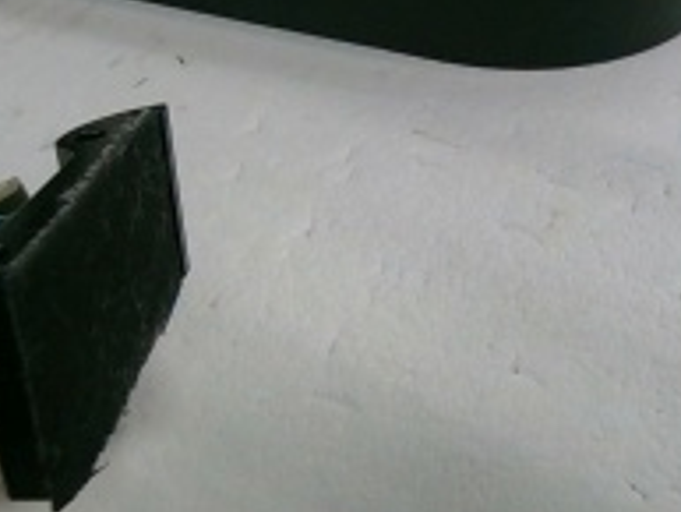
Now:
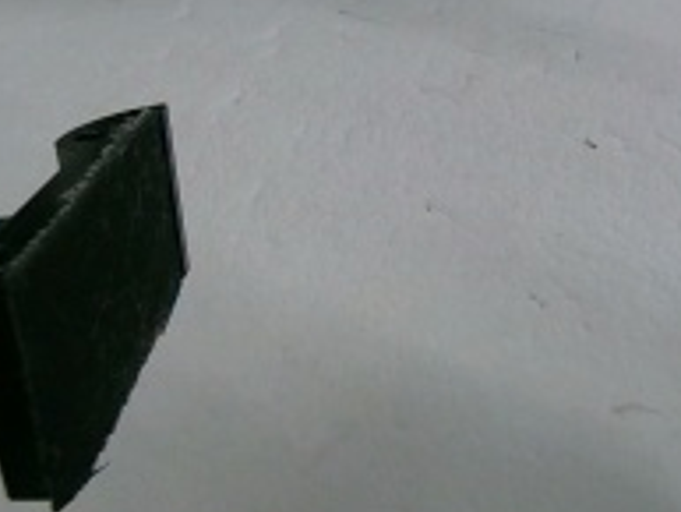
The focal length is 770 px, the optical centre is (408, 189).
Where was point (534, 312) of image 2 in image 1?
[638, 507]
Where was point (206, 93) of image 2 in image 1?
[278, 224]
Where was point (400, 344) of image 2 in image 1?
out of view
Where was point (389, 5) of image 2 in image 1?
[466, 124]
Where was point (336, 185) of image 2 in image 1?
[417, 338]
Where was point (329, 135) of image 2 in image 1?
[408, 278]
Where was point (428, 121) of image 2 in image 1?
[512, 265]
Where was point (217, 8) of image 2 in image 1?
[286, 122]
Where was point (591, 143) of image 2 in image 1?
out of view
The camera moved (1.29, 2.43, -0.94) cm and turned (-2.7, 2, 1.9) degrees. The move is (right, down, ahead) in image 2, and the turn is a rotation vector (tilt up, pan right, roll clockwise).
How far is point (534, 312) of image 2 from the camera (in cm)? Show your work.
In image 1: (638, 507)
Lens distortion: small
Without the rotation = (638, 507) rotated by (2.7, -2, -1.9) degrees = (615, 455)
Shift in y = 455 - 312 = 143 px
Pixels from centre = 455 - 189 = 266 px
Depth = (focal length × move down - pixels from centre × move ahead) / shift = (770 × 2.43 - 266 × (-0.94)) / 143 = (1871.1 - (-250.04)) / 143 = 2121.14 / 143 = 14.8 cm
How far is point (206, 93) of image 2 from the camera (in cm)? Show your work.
In image 1: (278, 224)
Lens distortion: small
Without the rotation = (278, 224) rotated by (2.7, -2, -1.9) degrees = (251, 193)
Shift in y = 193 - 93 = 100 px
Pixels from centre = 193 - 189 = 4 px
Depth = (focal length × move down - pixels from centre × move ahead) / shift = (770 × 2.43 - 4 × (-0.94)) / 100 = (1871.1 - (-3.76)) / 100 = 1874.86 / 100 = 18.7 cm
